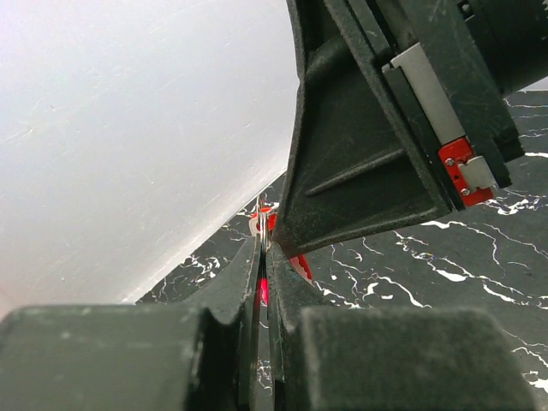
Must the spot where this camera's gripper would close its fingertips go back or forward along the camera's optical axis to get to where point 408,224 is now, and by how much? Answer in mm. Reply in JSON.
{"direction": "back", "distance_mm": 36}

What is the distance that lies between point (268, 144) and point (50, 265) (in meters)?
0.41

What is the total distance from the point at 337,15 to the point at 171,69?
0.49 meters

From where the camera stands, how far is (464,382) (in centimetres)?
2.9

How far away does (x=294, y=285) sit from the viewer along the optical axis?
9.4 cm

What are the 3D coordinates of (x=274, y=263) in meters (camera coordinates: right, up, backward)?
(0.002, -0.019, -0.114)

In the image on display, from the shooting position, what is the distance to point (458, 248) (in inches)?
13.53

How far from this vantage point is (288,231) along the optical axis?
151mm

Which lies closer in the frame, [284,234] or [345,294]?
[284,234]

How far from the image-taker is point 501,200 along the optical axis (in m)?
0.36

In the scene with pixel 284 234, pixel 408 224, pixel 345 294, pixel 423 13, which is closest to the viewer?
pixel 423 13

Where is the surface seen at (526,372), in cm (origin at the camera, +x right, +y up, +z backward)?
(18.7, -11.9, -24.1)

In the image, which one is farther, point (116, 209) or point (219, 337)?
point (116, 209)

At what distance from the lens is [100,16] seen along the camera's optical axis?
0.46m

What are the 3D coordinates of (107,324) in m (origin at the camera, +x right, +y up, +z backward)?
(-0.016, -0.011, -0.033)

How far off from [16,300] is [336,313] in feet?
1.92

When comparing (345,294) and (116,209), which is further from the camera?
(116,209)

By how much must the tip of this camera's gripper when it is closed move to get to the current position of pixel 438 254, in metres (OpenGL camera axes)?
(0.181, -0.030, -0.200)

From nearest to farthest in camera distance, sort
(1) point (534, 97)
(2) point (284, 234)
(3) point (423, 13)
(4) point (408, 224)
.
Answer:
(3) point (423, 13), (4) point (408, 224), (2) point (284, 234), (1) point (534, 97)

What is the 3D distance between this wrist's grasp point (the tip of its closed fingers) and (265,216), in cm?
1.9

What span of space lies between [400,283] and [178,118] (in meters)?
0.41

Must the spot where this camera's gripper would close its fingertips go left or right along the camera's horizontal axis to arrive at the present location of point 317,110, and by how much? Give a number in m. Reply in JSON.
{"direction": "right", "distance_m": 0.020}

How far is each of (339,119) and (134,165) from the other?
46.7 centimetres

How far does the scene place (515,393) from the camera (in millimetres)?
29

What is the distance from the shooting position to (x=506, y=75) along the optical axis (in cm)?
9.5

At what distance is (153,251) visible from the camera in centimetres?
56.4

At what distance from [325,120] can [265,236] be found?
0.06 m
